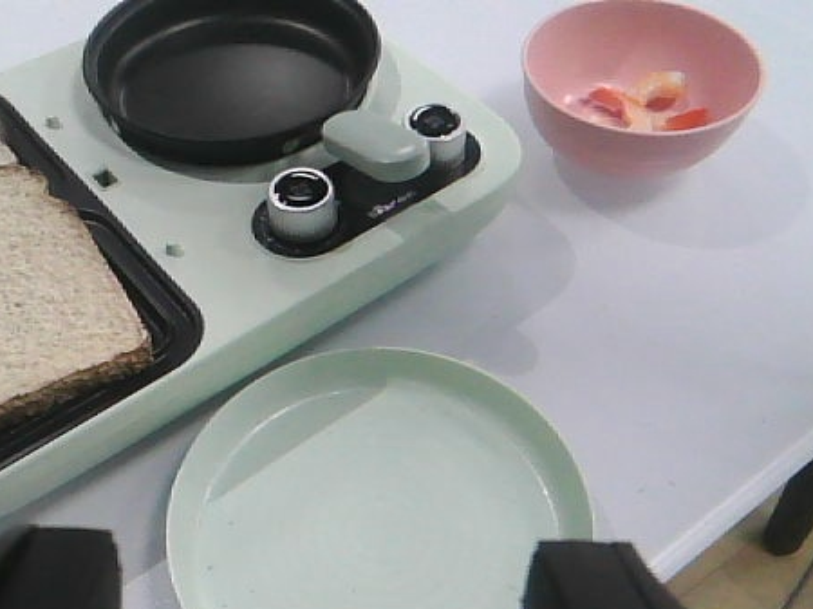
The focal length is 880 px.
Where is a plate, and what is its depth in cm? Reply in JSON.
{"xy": [362, 505], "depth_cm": 40.7}
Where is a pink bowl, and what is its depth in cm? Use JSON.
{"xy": [595, 44], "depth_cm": 55.6}
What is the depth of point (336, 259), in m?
0.423
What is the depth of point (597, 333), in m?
0.471
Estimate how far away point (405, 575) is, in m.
0.386
